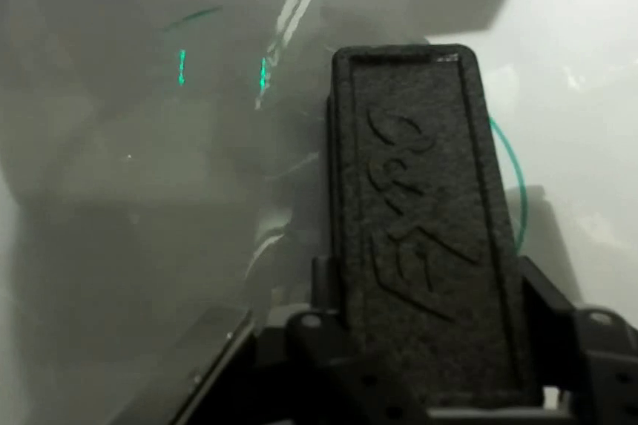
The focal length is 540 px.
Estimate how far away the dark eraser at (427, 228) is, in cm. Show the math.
Real span ≈ 4.8 cm
Edge pixels: (333, 245), (507, 214)
Span in pixels = √((507 - 333)² + (245 - 214)²) = 177 px
Distance from the camera = focal length · real span / span in pixels = 540 · 4.8 / 177 = 14.6 cm
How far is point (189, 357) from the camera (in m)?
0.107
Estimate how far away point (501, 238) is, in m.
0.145
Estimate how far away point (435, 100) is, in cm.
16.7
